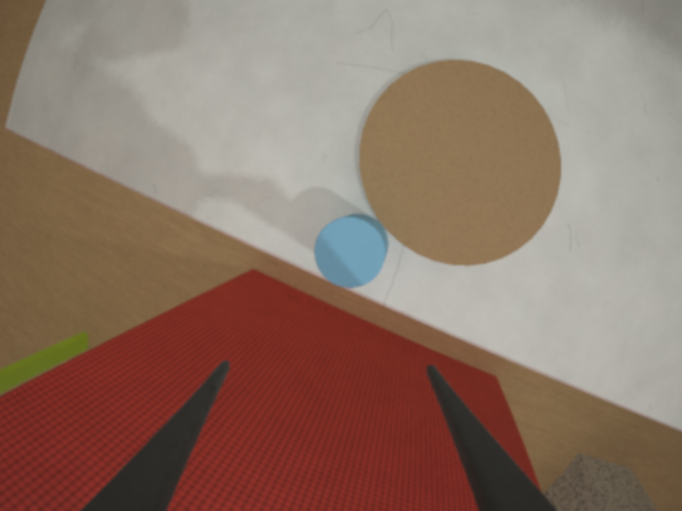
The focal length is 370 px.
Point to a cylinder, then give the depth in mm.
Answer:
(351, 250), 158 mm

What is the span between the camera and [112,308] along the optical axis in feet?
4.42

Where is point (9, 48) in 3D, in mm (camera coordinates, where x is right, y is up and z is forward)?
(-1919, 1224, 1281)

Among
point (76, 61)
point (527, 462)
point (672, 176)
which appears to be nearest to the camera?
point (672, 176)

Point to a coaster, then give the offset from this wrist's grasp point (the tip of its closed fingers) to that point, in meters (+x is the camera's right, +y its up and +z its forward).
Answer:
(459, 162), offset (0.062, 0.084, 0.043)

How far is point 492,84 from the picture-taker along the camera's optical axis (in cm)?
15.8

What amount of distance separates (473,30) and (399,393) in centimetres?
77.2

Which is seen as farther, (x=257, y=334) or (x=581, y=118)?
(x=257, y=334)

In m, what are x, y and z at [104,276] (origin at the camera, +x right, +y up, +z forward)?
(-0.993, -0.087, 1.331)

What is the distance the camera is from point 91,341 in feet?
4.63

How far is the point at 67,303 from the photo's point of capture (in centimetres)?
140.9

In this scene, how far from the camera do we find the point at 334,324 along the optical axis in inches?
40.61

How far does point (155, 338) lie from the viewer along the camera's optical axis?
62.1 cm

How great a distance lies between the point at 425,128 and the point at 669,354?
208 millimetres

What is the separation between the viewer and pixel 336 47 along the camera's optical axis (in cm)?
17.2

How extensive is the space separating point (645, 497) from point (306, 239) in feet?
5.46

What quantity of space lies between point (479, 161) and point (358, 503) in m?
0.49

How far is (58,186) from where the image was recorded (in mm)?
1315

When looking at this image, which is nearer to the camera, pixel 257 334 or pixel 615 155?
pixel 615 155
